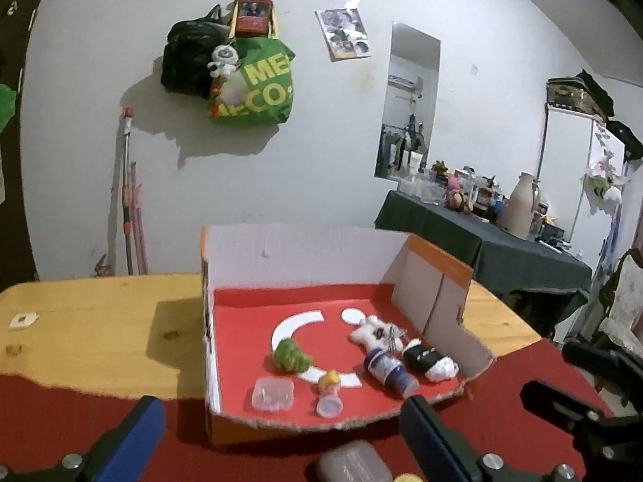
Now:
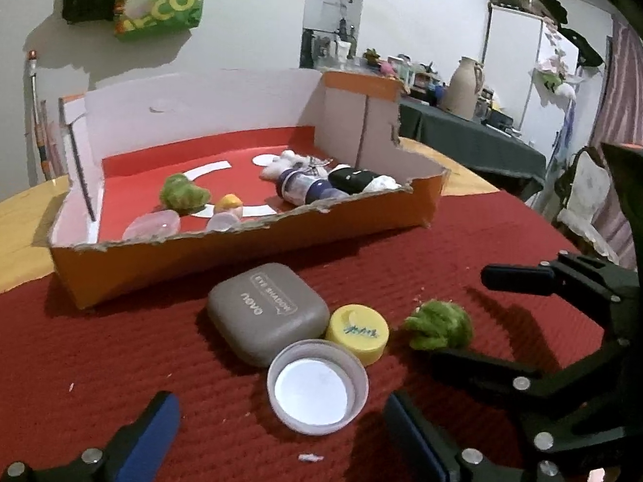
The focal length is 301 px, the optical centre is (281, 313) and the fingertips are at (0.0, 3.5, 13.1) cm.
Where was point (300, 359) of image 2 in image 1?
out of view
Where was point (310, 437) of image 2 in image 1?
out of view
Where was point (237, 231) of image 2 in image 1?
[346, 428]
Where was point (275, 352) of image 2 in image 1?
out of view
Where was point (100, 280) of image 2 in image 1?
[237, 435]
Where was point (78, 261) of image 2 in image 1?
[230, 426]
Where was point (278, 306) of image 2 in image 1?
[363, 476]
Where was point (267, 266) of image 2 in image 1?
[358, 443]
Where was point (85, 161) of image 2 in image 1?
[207, 297]
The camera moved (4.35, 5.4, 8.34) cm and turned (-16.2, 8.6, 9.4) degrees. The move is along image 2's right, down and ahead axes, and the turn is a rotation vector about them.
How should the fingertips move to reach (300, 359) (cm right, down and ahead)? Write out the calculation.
Same point in image 1: out of view, so can't triangulate
Depth ≈ 13.5 cm
Right of the camera = (x - centre x) * depth / focal length = (300 - 281) * 13.5 / 301 = 0.9 cm
Down from the camera = (y - centre y) * depth / focal length = (359 - 313) * 13.5 / 301 = 2.1 cm
From the fingertips = (right, down, depth) - fingertips = (0.9, 2.1, 13.5) - (0.0, 3.5, 13.1) = (0.9, -1.4, 0.4) cm
Is that point where the fingertips would close? maybe
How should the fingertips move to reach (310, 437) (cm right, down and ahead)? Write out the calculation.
Same point in image 1: out of view, so can't triangulate
Depth ≈ 11.6 cm
Right of the camera ≈ 1.2 cm
Down from the camera ≈ 5.1 cm
From the fingertips = (right, down, depth) - fingertips = (1.2, 5.1, 11.6) - (0.0, 3.5, 13.1) = (1.2, 1.6, -1.5) cm
Is that point where the fingertips would close? maybe
